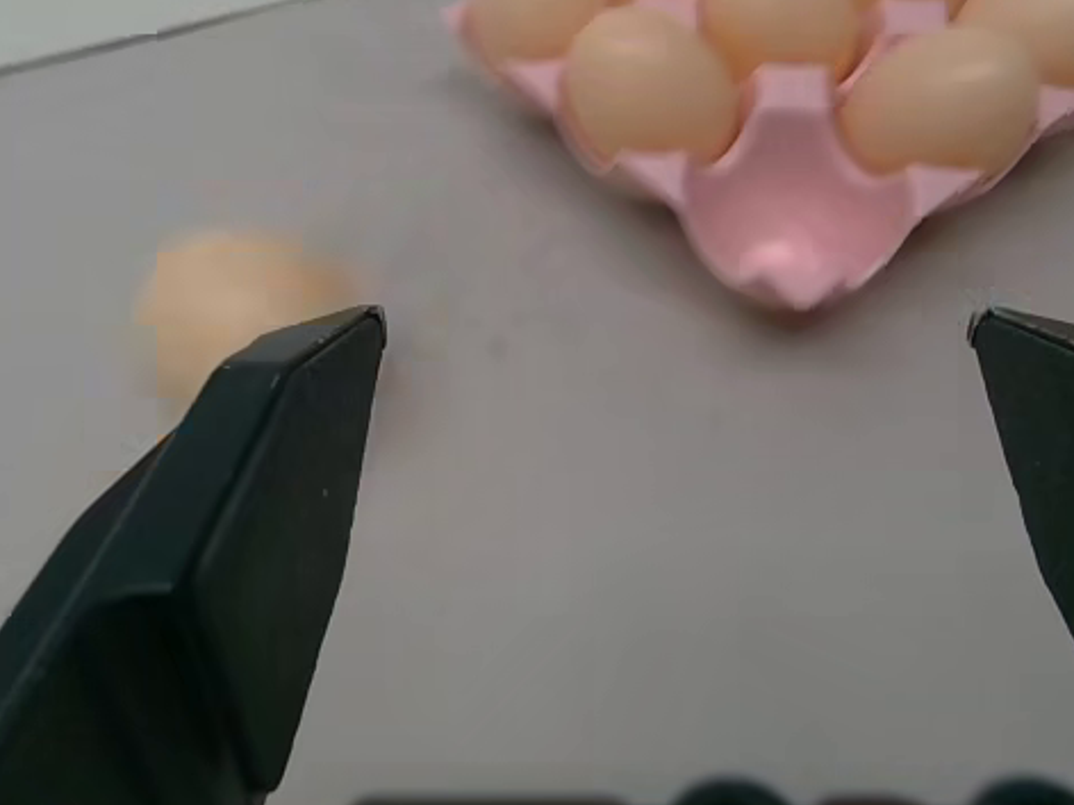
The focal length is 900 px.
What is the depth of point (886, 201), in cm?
19.9
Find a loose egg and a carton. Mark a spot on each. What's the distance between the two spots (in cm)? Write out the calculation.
Loose egg: pixel (230, 301), depth ≈ 16.3 cm
Carton: pixel (802, 223), depth ≈ 20.9 cm
Offset in the image plane ≈ 11.6 cm
Depth offset = 20.9 - 16.3 = 4.6 cm
Distance = √(offset in the image plane² + depth offset²) = √(11.6² + 4.6²) = 12.5 cm
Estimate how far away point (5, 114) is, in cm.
25.3
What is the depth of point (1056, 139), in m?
0.254
